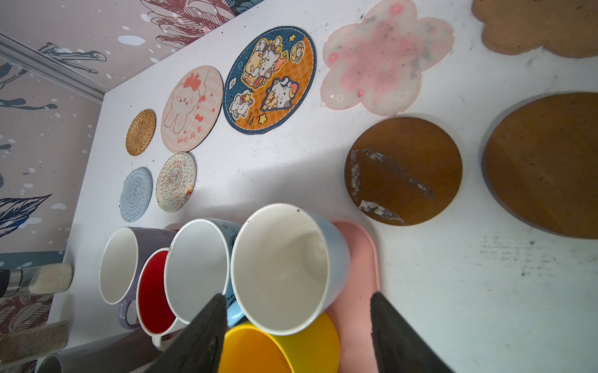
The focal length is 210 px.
If this image were shown on a transparent display and viewed from its back, is the brown disc @ [403, 167] to the right or left of the tall grey ceramic mug @ [121, 264]? Format: JSON
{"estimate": "left"}
Which direction, left or right, must x grow across the image so that the tall grey ceramic mug @ [121, 264] gets a larger x than the brown disc @ [403, 167]? Format: JSON
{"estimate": "left"}
Say someone nudges the light blue ceramic mug @ [198, 259] straight toward the middle of the picture. Would it slide left or right? Format: JSON
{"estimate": "right"}
